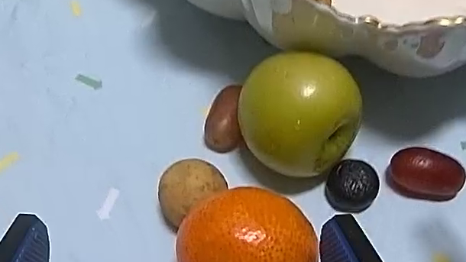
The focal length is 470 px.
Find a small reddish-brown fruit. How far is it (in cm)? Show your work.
Position in the image: (224, 117)
Opposite edges: (222, 89), (223, 153)
Size in the image = √((223 - 222)² + (153 - 89)²) = 64 px
Physical size ≈ 2.7 cm
Distance = focal length · physical size / size in the image = 470 · 2.7 / 64 = 19.8 cm
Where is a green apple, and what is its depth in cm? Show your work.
Position in the image: (299, 113)
Opposite edges: (274, 171), (322, 54)
Size in the image = √((322 - 274)² + (171 - 54)²) = 126 px
Physical size ≈ 4.7 cm
Distance = focal length · physical size / size in the image = 470 · 4.7 / 126 = 17.5 cm
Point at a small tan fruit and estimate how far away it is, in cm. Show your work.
Position in the image: (191, 189)
Opposite edges: (160, 208), (212, 165)
Size in the image = √((212 - 160)² + (208 - 165)²) = 67 px
Physical size ≈ 2.5 cm
Distance = focal length · physical size / size in the image = 470 · 2.5 / 67 = 17.5 cm
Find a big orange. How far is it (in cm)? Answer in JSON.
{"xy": [247, 253], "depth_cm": 13.0}
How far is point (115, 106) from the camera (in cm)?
22.0
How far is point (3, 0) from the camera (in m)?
0.284
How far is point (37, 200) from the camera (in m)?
0.188
